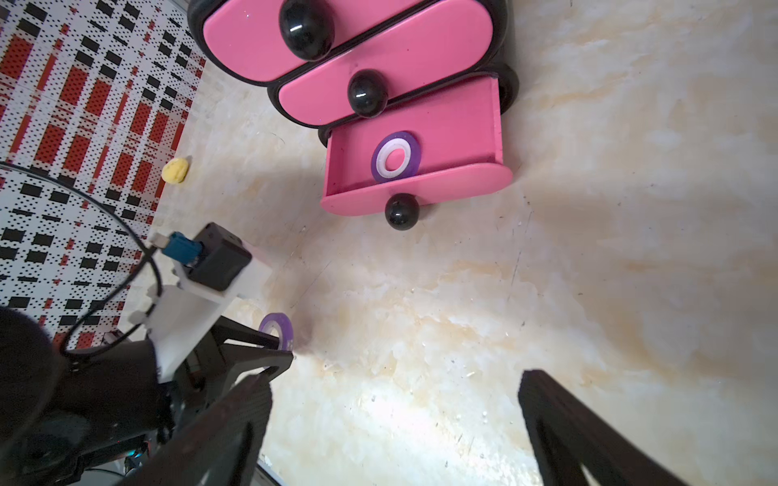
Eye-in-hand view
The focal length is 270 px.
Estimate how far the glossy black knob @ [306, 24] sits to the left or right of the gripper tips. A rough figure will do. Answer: 5 centimetres left.
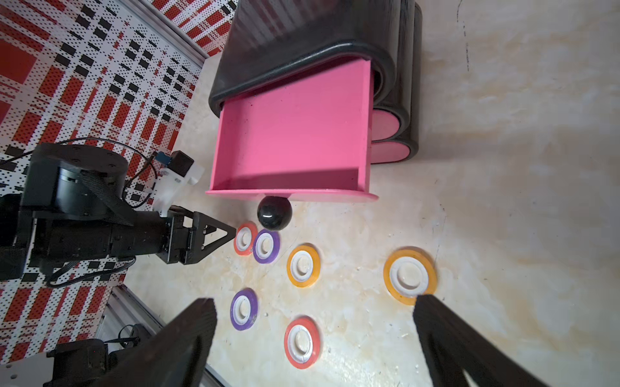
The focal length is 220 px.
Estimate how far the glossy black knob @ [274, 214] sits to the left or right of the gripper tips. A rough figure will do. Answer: 3 centimetres left.
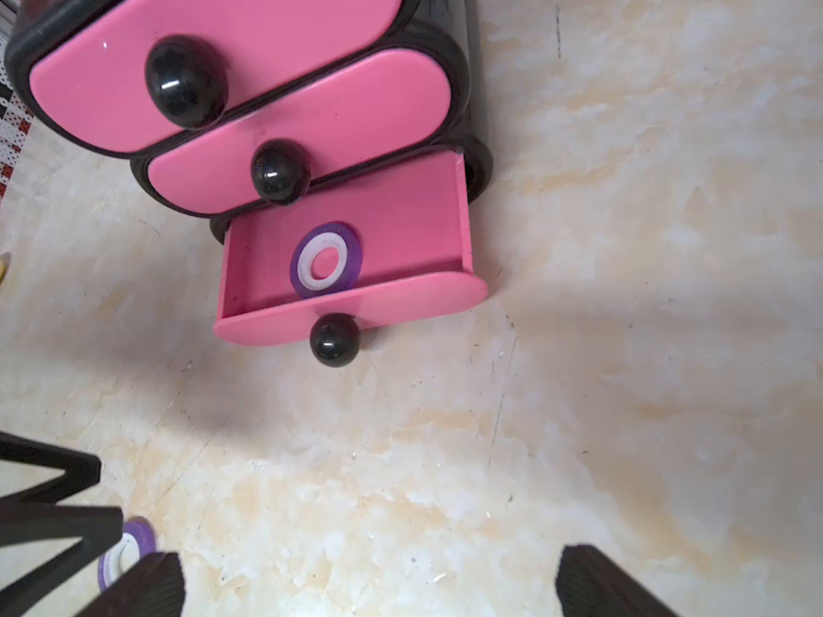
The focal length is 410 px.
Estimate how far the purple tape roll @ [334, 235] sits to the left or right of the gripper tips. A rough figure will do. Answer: 2 centimetres left.
